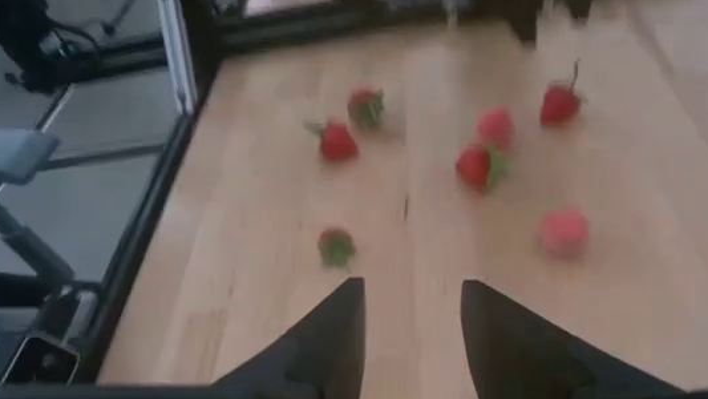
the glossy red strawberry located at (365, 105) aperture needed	0.034 m
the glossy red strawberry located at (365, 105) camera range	0.406 m
